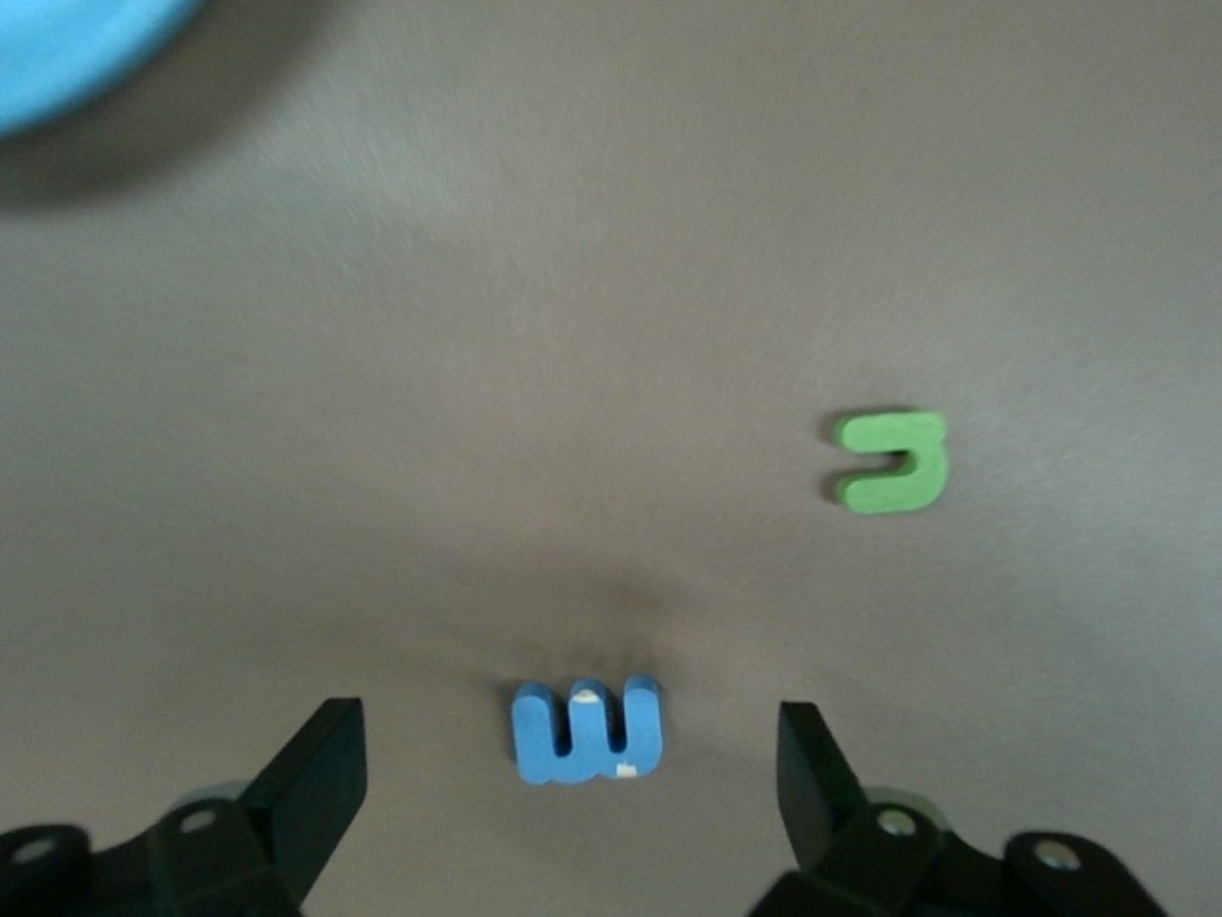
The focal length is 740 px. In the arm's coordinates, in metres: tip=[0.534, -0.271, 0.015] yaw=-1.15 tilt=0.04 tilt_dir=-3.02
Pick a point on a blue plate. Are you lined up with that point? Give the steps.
Blue plate: at (65, 48)
Going straight down, the gripper lands at: (576, 707)
Gap right in the picture ≈ -0.097 m
Gap up in the picture ≈ 0.148 m
Picture right, in the arm's axes = (cos(yaw), sin(yaw)) = (cos(-1.15), sin(-1.15)) = (0.408, -0.913)
Picture up, in the arm's axes = (-sin(yaw), cos(yaw)) = (0.913, 0.408)
Move = gap right × picture right + gap up × picture up = -0.097 × (0.408, -0.913) + 0.148 × (0.913, 0.408) = (0.096, 0.149) m
Goal = tip + move = (0.534, -0.271) + (0.096, 0.149) = (0.630, -0.122) m
Distance to move = √(0.096² + 0.149²) = 0.177 m
Lined up (within 0.02 m)? 0.177 ≥ 0.02, so no
